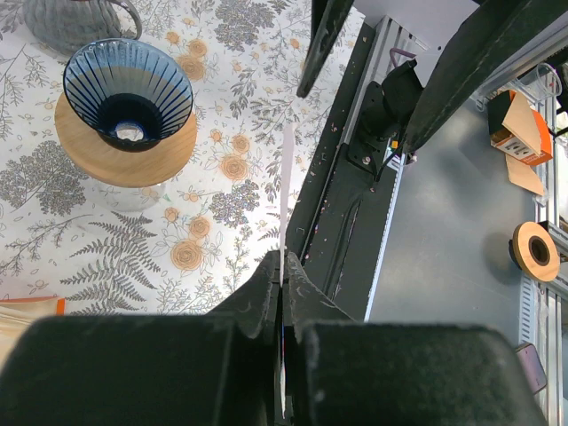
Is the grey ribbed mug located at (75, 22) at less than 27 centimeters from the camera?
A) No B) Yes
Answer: A
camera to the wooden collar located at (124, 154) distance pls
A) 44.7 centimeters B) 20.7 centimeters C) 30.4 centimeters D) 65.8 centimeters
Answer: C
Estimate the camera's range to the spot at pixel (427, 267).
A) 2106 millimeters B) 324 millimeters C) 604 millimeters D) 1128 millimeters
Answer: C
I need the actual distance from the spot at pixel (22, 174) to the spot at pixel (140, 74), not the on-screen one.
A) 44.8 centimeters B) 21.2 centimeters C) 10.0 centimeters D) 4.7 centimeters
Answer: B
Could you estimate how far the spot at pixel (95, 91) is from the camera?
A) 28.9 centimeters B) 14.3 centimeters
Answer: A
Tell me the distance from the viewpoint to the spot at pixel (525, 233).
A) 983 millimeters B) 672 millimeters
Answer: B
